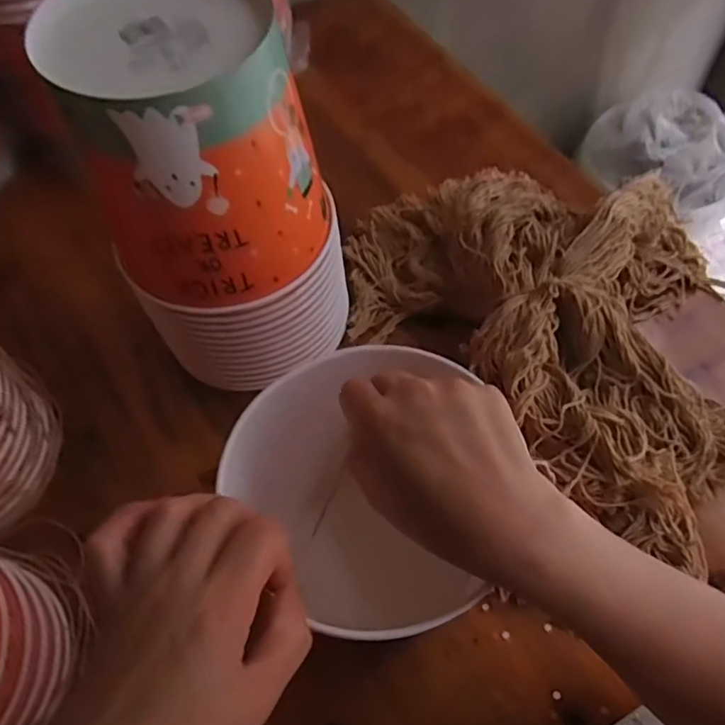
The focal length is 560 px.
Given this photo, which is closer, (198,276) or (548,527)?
(548,527)

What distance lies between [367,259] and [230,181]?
21.5 centimetres

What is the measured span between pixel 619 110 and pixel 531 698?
44.35 inches

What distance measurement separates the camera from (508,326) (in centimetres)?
42.9

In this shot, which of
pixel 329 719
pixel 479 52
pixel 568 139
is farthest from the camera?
pixel 568 139

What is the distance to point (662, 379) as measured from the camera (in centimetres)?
39.8

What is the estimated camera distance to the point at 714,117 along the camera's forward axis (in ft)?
3.46

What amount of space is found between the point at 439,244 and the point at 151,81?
272 millimetres

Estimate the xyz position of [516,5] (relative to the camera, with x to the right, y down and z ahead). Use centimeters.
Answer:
(25.1, -54.2, 100.8)

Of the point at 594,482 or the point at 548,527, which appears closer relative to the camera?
the point at 548,527

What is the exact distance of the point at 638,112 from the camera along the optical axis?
1110mm

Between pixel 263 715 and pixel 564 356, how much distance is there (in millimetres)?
328

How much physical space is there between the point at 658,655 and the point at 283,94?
0.36 m

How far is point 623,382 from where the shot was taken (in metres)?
0.40

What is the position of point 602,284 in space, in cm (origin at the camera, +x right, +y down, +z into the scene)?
(19.3, -5.7, 45.7)

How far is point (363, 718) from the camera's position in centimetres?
32.6

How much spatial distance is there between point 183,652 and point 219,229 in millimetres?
254

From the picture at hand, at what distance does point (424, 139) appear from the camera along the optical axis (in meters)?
0.68

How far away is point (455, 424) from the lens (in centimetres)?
24.8

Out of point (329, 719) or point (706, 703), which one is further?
point (329, 719)

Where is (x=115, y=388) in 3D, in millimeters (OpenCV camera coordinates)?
(-212, 28, 502)

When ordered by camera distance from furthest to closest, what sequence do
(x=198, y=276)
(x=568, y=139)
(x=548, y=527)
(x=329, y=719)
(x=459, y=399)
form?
(x=568, y=139)
(x=198, y=276)
(x=329, y=719)
(x=459, y=399)
(x=548, y=527)

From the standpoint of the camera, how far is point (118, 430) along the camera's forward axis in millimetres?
475
